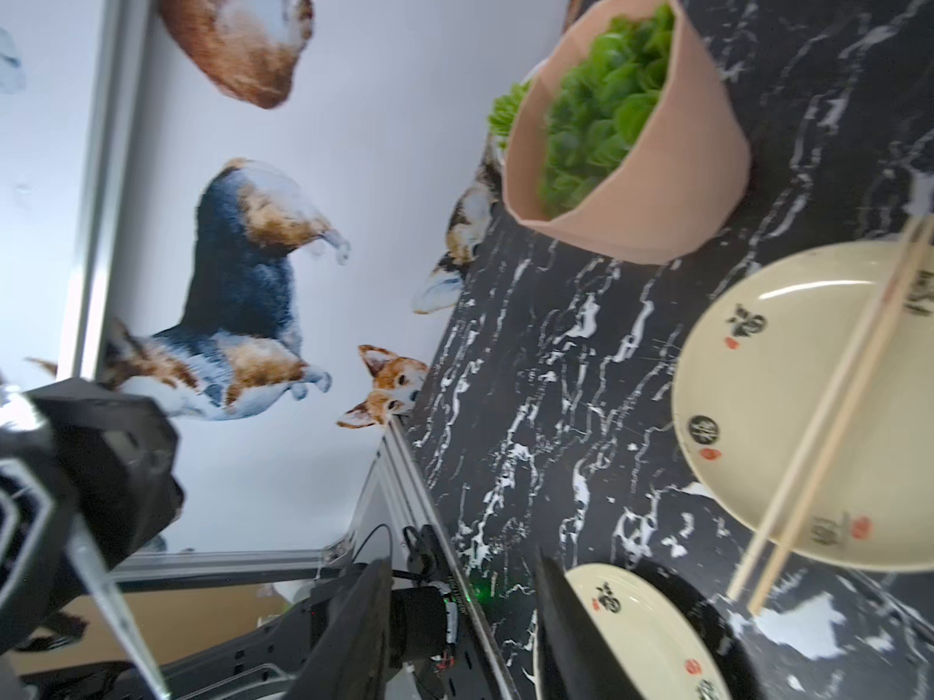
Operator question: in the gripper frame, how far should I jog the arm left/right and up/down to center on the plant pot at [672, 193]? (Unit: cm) Right by 11.9 cm and up by 6.5 cm.
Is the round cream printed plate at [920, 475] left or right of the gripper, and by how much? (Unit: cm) Right by 20.3 cm.
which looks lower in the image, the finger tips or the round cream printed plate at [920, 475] The finger tips.
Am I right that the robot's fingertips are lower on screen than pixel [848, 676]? No.
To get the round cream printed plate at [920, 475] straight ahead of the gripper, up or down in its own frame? Down.
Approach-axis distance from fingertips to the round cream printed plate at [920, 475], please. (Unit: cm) Roughly 7.3 cm.
